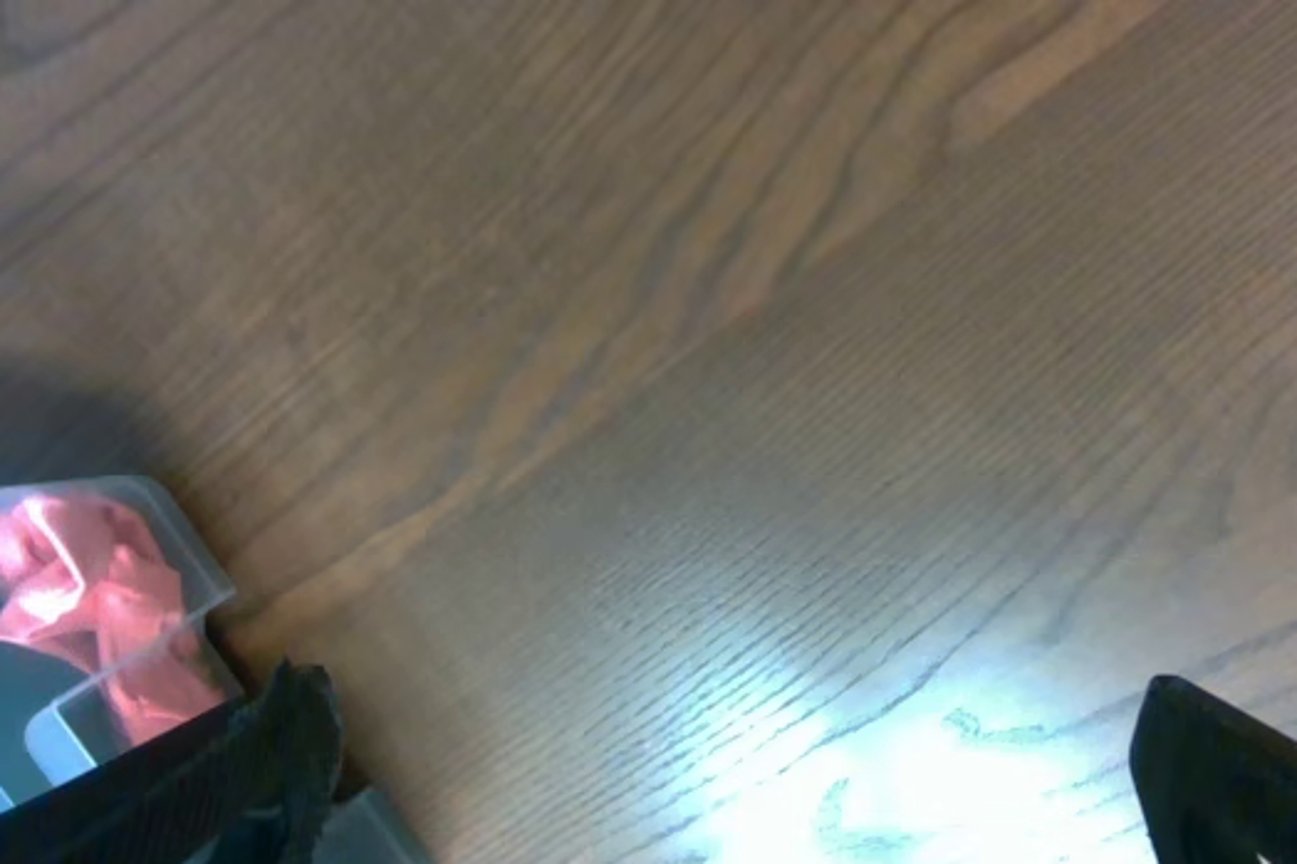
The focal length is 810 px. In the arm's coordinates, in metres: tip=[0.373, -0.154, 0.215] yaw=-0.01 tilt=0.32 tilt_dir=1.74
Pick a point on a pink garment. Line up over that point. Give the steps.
Pink garment: at (75, 555)
Spot straight below the gripper: (771, 468)
Error right in the picture ≈ -0.248 m
Error up in the picture ≈ -0.029 m
Picture right, in the arm's axes = (cos(yaw), sin(yaw)) = (cos(-0.01), sin(-0.01)) = (1.000, -0.010)
Picture up, in the arm's axes = (-sin(yaw), cos(yaw)) = (0.010, 1.000)
Move = error right × picture right + error up × picture up = -0.248 × (1.000, -0.010) + (-0.029) × (0.010, 1.000) = (-0.248, -0.027) m
Goal = tip + move = (0.373, -0.154) + (-0.248, -0.027) = (0.125, -0.181) m
Distance to move = √((-0.248)² + (-0.027)²) = 0.249 m
Already lined up (within 0.02 m)? 0.249 ≥ 0.02, so no
